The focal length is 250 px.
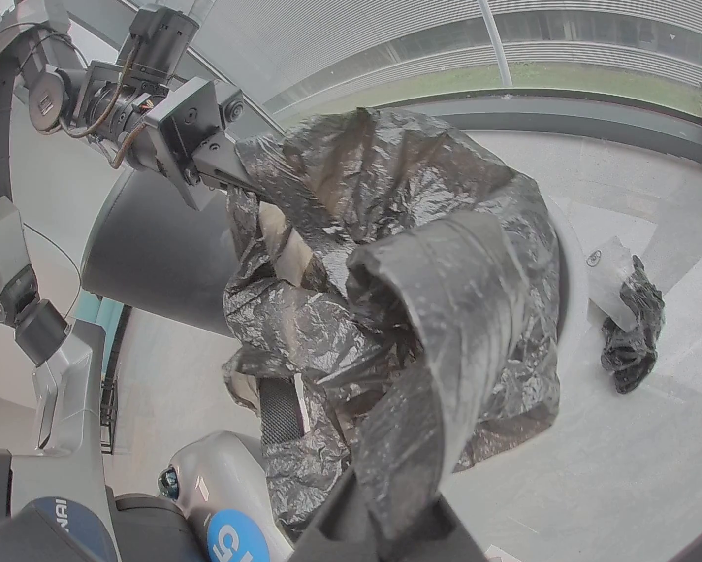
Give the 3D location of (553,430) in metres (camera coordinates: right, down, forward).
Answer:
(0.266, 0.195, 0.239)

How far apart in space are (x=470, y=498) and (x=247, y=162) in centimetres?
46.6

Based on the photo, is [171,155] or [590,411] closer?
[171,155]

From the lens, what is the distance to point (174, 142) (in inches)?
5.79

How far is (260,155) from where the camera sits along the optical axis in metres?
0.162

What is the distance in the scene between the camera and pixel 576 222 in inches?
11.65

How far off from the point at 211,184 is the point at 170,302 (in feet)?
1.322

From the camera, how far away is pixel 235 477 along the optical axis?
221 mm

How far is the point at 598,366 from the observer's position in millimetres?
232

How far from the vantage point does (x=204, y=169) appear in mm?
168

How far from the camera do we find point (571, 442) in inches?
8.54

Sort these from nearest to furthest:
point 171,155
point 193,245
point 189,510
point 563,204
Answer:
point 171,155 → point 189,510 → point 563,204 → point 193,245

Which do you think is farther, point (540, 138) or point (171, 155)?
point (540, 138)

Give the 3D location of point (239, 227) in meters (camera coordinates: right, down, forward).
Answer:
(-0.080, -0.038, 0.176)

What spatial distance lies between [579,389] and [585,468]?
109 millimetres

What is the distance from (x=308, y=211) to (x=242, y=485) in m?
0.276

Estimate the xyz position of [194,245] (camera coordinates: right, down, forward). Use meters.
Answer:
(-0.301, -0.072, 0.458)

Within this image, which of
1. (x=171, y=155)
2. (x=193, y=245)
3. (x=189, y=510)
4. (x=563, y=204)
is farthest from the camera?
(x=193, y=245)

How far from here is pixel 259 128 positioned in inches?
39.52

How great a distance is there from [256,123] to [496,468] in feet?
4.357

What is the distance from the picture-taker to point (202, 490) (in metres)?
0.212

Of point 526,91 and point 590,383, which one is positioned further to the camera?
point 526,91
